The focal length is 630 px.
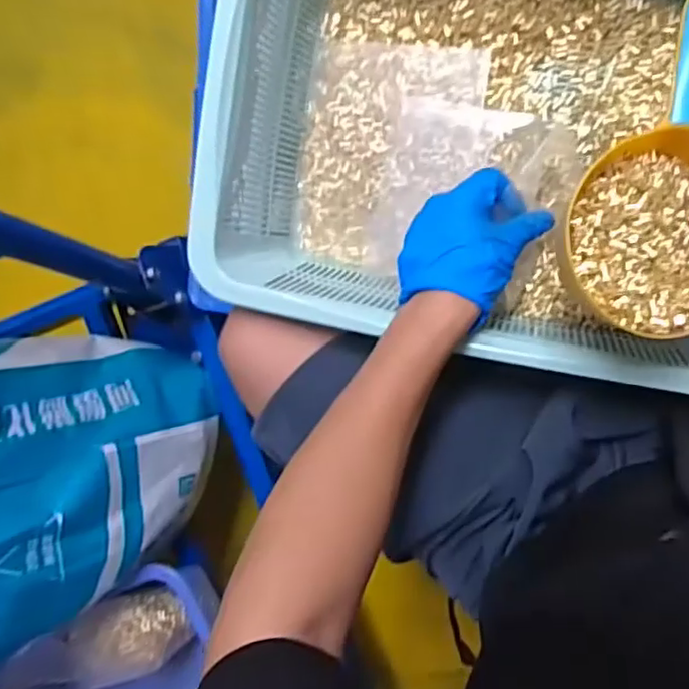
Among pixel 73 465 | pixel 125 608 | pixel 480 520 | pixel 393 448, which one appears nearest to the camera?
pixel 393 448

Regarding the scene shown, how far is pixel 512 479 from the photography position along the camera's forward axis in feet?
1.528

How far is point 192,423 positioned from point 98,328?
15.4cm

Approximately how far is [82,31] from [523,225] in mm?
794

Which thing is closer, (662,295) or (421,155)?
(662,295)

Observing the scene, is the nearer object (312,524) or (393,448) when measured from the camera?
(312,524)

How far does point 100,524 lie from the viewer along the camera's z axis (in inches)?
24.41

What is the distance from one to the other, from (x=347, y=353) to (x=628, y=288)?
22.6 centimetres

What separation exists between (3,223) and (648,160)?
1.541 feet

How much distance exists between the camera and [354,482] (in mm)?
361

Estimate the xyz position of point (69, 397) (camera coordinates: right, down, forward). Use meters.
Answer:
(-0.248, 0.045, 0.646)

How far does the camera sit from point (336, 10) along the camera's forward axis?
52.7 centimetres

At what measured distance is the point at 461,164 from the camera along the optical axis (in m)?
0.485

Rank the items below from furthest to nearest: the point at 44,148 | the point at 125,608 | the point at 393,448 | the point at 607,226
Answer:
the point at 44,148, the point at 125,608, the point at 393,448, the point at 607,226

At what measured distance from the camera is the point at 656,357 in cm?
42.6

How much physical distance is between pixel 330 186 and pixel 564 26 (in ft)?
0.763

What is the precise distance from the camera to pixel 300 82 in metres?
0.546

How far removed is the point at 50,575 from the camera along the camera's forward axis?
0.587 meters

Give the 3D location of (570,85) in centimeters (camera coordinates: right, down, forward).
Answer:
(18.5, -21.2, 47.7)

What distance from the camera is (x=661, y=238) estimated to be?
1.106ft

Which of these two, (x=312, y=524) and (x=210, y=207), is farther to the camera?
(x=210, y=207)

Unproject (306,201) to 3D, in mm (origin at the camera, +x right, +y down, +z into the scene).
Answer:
(-29, -128, 562)

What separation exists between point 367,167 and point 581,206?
0.736 feet
